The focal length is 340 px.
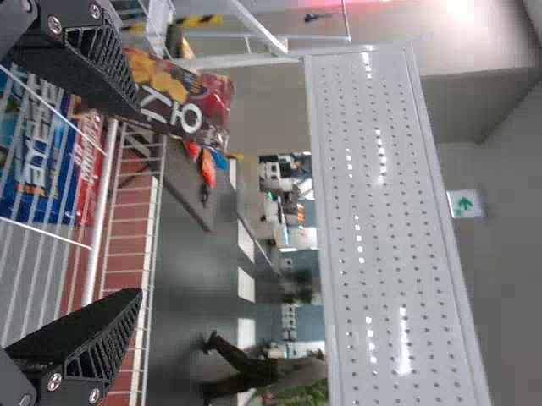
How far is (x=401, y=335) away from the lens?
0.427 m

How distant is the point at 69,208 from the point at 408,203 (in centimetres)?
50.8

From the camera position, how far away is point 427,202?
0.484m

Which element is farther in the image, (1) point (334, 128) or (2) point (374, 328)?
(1) point (334, 128)

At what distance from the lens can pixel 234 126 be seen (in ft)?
7.698

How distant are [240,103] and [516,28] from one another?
159.5 cm

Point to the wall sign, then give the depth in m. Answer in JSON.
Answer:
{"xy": [466, 205], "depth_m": 2.353}

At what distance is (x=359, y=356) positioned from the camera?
0.424m

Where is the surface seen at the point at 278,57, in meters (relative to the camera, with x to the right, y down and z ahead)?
(0.006, -0.257, 0.595)

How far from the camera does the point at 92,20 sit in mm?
114

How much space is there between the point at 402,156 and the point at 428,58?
1.591m

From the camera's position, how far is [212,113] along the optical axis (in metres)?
0.562

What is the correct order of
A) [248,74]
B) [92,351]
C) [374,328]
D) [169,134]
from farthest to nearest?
1. [248,74]
2. [169,134]
3. [374,328]
4. [92,351]

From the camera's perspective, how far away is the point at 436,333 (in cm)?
42.4

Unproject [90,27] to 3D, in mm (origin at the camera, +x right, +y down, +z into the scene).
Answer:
(-63, -60, 113)

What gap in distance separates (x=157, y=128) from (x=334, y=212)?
30.1cm

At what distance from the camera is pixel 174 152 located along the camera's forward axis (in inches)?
53.88
